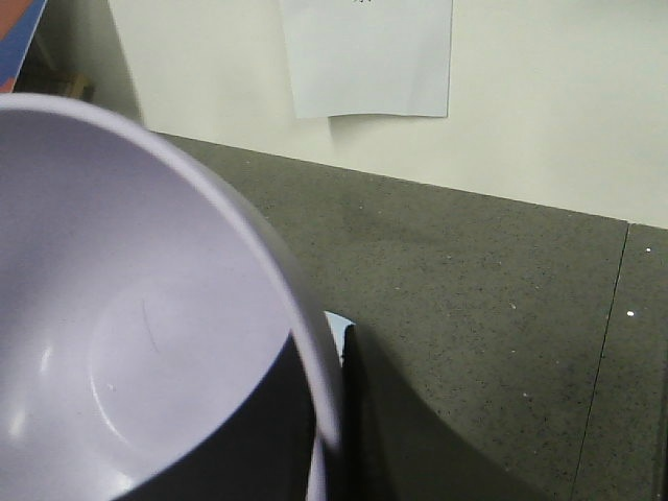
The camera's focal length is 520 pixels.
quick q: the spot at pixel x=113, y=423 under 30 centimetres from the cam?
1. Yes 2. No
1
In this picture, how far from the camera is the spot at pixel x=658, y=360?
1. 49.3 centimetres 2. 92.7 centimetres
1
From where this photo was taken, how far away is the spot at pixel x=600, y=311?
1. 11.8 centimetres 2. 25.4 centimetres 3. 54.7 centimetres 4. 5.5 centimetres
3
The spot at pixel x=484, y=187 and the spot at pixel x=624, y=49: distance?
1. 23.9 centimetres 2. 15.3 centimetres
1
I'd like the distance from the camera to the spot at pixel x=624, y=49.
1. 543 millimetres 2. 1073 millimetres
1
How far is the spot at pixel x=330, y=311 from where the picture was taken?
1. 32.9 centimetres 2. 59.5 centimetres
2
